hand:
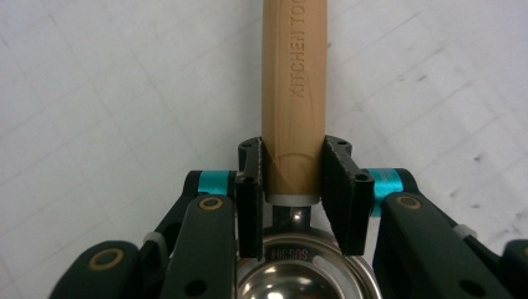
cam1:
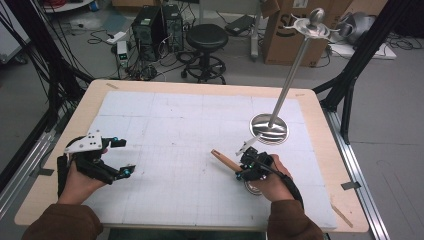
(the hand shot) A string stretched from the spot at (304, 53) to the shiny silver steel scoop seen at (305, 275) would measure 3 in.
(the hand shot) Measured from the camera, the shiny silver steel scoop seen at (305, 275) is 3 in away.
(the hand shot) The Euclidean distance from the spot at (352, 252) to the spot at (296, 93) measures 2 in.
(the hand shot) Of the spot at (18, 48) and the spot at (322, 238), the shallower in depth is the spot at (322, 238).
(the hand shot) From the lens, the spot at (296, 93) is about 4 in away.
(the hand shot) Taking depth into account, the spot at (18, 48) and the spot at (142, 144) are 3 in apart.
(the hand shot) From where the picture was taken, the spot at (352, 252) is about 3 in away.
